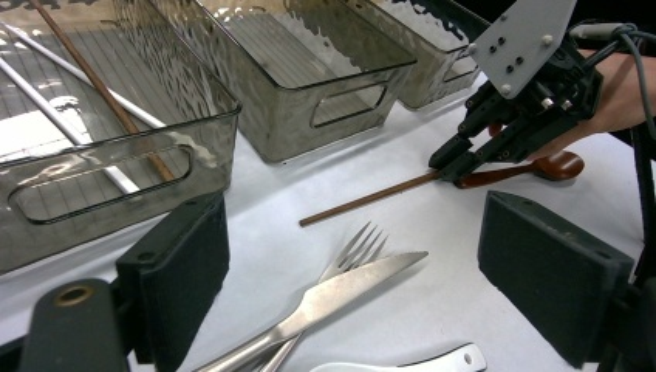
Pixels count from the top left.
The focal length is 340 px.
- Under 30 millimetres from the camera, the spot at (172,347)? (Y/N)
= N
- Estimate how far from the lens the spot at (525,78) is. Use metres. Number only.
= 0.207
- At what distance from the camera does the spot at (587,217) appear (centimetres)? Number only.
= 35.1
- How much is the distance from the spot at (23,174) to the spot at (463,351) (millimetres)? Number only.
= 255
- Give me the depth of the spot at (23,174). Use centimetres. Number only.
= 14.6
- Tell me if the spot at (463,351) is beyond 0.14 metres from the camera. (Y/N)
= Y
